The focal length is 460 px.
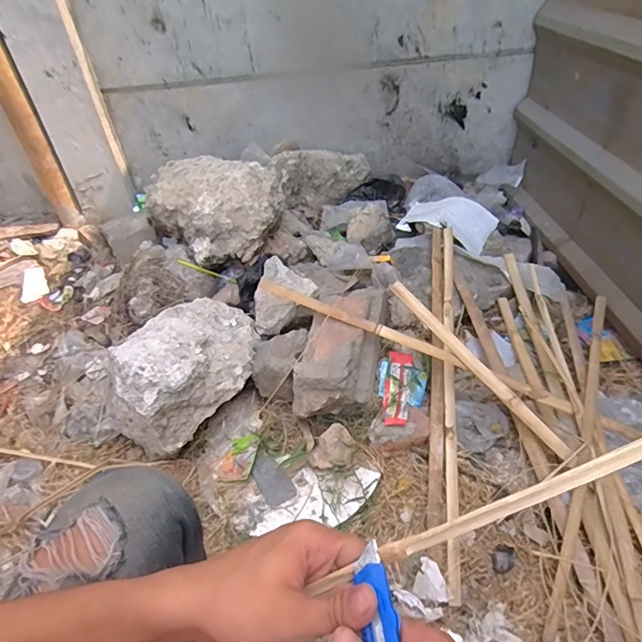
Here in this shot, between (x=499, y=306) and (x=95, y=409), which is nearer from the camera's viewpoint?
(x=95, y=409)

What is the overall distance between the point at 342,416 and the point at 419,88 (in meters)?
1.06

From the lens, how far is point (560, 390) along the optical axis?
96.6 cm

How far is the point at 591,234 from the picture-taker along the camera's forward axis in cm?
117.0

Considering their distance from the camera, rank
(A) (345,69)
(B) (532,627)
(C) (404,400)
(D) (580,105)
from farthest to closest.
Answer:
(A) (345,69)
(D) (580,105)
(C) (404,400)
(B) (532,627)

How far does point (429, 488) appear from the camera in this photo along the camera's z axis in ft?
2.81

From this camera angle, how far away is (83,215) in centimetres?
154.1

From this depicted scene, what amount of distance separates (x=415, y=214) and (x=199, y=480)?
3.231ft

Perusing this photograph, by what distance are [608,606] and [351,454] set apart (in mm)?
471

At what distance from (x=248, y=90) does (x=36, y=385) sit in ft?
3.32

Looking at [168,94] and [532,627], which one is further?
[168,94]

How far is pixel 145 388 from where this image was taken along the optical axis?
833mm

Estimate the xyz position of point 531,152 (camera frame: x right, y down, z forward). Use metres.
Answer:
(0.659, -0.526, 1.424)

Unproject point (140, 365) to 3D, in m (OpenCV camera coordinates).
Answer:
(-0.337, 0.083, 0.861)

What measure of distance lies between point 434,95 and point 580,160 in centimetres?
50.7

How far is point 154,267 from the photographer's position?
3.965 ft

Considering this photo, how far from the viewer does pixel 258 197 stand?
119.6 cm

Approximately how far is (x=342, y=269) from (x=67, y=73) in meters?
0.92

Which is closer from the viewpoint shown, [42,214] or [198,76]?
[198,76]

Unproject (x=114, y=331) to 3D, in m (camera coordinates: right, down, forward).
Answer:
(-0.527, 0.029, 1.183)

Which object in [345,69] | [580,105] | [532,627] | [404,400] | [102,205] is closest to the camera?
[532,627]

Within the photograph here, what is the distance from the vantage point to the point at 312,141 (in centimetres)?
148.5

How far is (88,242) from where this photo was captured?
4.843 ft
